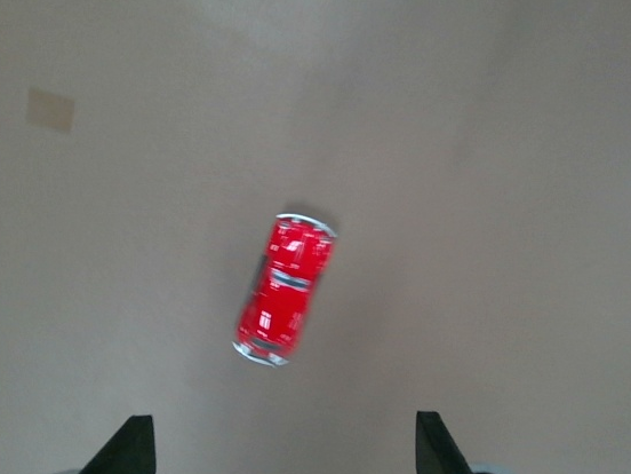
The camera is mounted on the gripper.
- the spot at (469, 317) observed depth: 36 cm
- the spot at (350, 184) observed depth: 33 cm
- the spot at (113, 182) observed depth: 31 cm
- the spot at (493, 253) observed depth: 35 cm
- the spot at (239, 286) observed depth: 33 cm
- the spot at (289, 89) observed depth: 31 cm
- the spot at (149, 316) distance to camera: 33 cm
- the spot at (350, 184) / the spot at (469, 317) distance: 15 cm
